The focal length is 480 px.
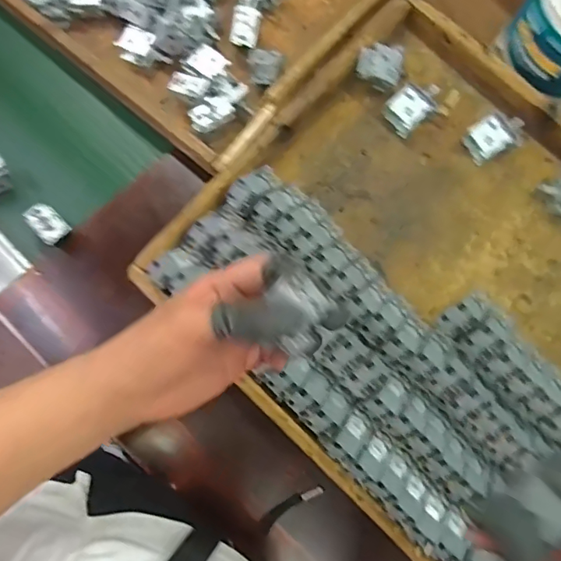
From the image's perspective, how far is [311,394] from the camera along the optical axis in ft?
1.380

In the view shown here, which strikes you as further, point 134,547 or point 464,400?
point 464,400

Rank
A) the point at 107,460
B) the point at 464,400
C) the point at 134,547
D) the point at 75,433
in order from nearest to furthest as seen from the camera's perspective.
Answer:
the point at 75,433 < the point at 134,547 < the point at 464,400 < the point at 107,460

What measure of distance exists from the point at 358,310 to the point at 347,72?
0.240 m

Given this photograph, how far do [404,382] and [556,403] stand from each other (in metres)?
0.124

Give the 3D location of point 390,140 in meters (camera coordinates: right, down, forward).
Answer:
(0.113, -0.143, 0.496)

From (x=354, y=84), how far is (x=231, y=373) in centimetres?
32.7

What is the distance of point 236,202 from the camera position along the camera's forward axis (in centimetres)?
45.4

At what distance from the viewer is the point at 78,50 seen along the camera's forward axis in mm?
520

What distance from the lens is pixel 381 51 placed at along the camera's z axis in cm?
46.4

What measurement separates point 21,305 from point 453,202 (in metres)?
0.444

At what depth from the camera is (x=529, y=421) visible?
434 millimetres

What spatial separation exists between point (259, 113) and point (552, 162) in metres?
0.304

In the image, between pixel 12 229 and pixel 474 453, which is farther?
pixel 12 229

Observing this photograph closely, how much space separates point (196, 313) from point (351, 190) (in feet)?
0.891

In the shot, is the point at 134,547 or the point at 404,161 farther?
the point at 404,161

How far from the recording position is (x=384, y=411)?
41.6cm

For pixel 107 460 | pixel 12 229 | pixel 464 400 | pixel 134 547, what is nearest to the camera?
pixel 134 547

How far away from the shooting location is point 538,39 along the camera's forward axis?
1.449 ft

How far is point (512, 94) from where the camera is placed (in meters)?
0.464

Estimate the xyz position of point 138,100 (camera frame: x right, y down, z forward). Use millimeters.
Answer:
(-150, -191, 513)

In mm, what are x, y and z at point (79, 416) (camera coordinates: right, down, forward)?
(-123, 83, 295)

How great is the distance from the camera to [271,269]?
31.0cm
